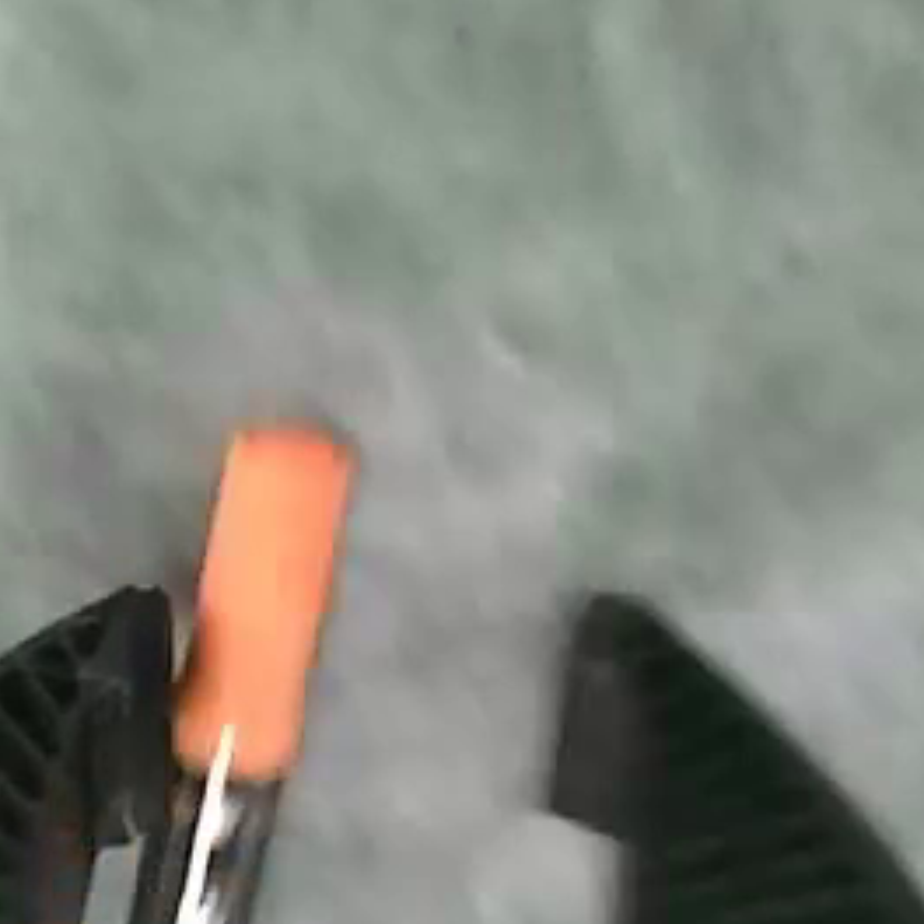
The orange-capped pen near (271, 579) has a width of 0.4 in.
